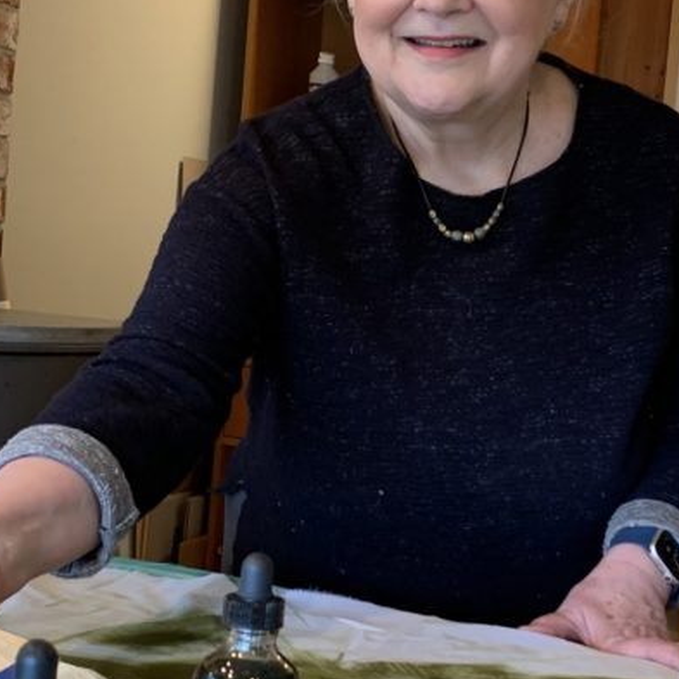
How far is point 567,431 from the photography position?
1436 mm

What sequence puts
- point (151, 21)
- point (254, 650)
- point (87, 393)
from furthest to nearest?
1. point (151, 21)
2. point (87, 393)
3. point (254, 650)

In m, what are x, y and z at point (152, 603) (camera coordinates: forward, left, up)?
(1.31, 0.16, -0.23)

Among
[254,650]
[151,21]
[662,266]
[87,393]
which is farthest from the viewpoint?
[151,21]

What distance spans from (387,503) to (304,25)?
292cm

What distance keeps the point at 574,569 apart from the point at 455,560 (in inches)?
4.7

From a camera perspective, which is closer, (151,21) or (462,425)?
(462,425)

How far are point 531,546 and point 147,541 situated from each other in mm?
2281

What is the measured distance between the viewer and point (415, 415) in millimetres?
1427

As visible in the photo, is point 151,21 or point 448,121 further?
point 151,21

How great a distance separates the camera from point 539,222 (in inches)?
58.1

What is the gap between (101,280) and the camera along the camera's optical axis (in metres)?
3.49

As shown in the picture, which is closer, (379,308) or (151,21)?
(379,308)

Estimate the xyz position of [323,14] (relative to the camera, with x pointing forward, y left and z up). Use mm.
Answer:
(4255, 43, 910)

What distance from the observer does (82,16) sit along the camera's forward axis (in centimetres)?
330

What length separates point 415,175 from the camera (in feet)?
4.90

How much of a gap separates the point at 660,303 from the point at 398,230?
0.87ft

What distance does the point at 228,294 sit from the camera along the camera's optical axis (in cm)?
138

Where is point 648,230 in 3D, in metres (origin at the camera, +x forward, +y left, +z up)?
(1.50, -0.31, 0.11)

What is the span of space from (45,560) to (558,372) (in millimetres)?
553

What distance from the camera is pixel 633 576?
1.35 meters

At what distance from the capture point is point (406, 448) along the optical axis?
1.43m

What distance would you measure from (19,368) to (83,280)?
128 cm
